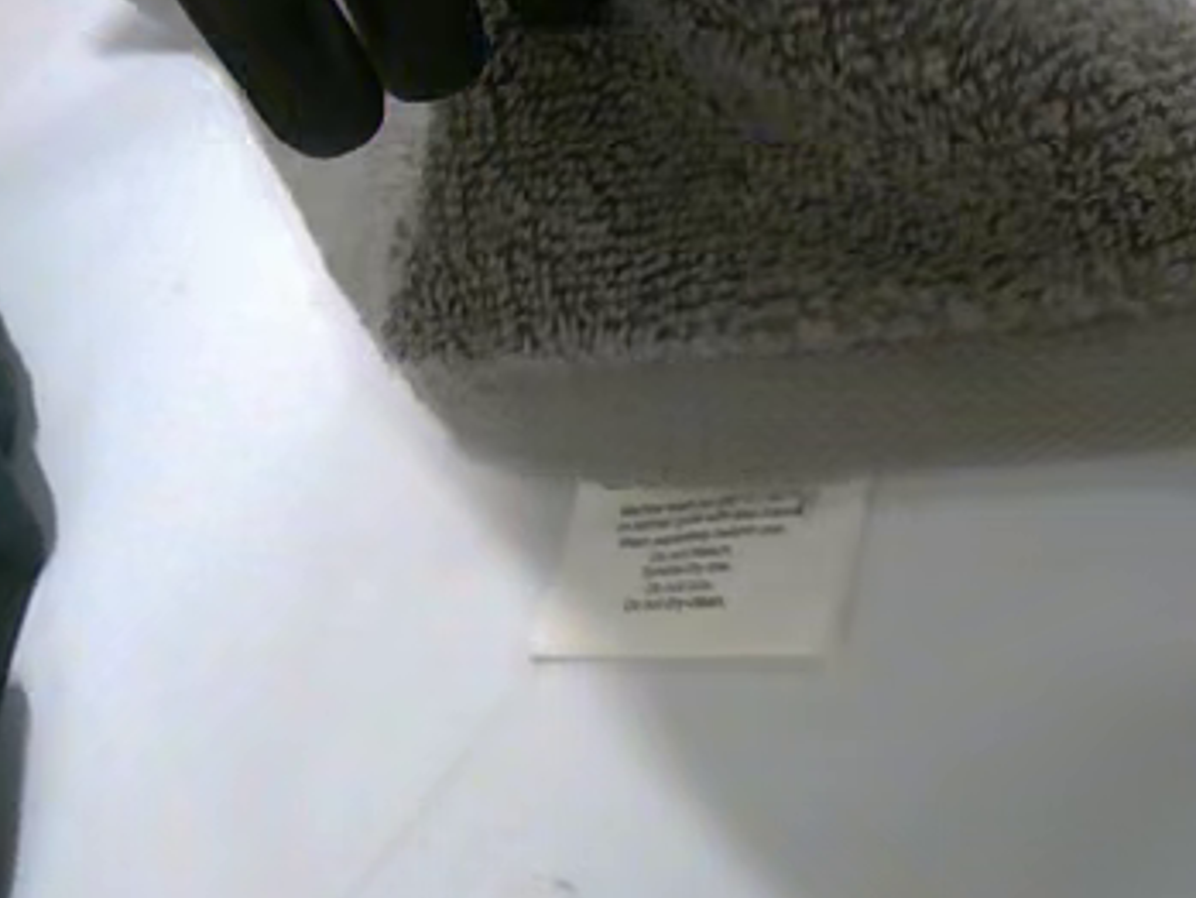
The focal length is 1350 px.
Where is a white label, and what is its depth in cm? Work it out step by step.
Pixel: (707, 563)
Endpoints: (699, 491), (699, 659)
Apparent size = 659 − 491 = 168 px
Physical size ≈ 2.3 cm
Depth = focal length × physical size / apparent size = 1350 × 2.3 / 168 = 18.5 cm
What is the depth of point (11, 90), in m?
0.453
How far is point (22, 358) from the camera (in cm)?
30.7
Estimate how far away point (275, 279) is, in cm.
26.7
